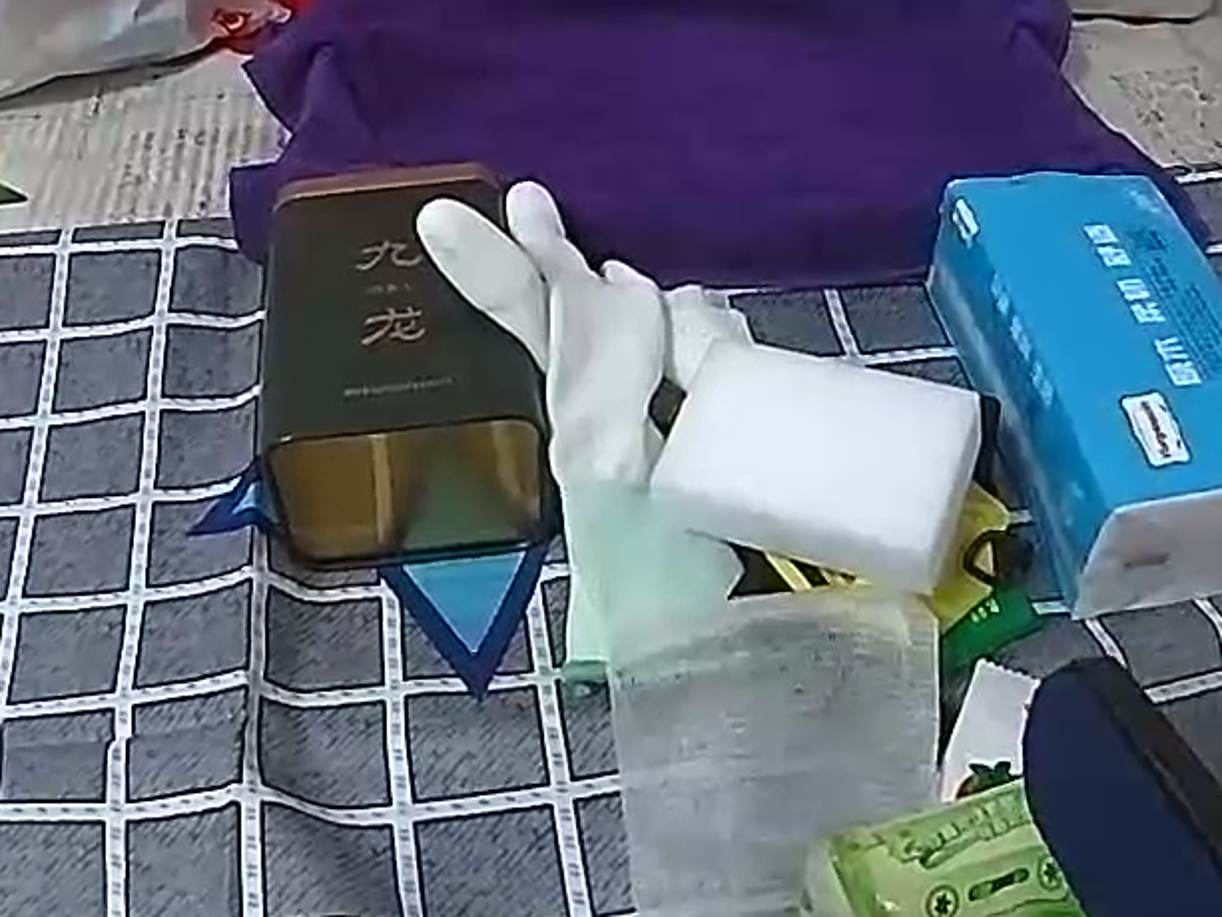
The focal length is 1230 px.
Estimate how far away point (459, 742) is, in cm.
32.0
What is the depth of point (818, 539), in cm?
31.2
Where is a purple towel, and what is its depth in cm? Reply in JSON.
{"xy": [696, 108], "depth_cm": 54.2}
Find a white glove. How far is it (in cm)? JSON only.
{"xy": [567, 307], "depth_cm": 36.3}
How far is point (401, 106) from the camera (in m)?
0.54
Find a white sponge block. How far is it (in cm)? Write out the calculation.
Location: (816, 457)
Edge pixels: (670, 432), (966, 499)
Size in pixels = √((966 − 670)² + (499 − 432)²) = 303 px
Physical size ≈ 8.3 cm
Distance = focal length × physical size ÷ size in pixels = 1230 × 8.3 ÷ 303 = 33.7 cm
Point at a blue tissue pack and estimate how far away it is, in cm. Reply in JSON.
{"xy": [1125, 407], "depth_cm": 33.0}
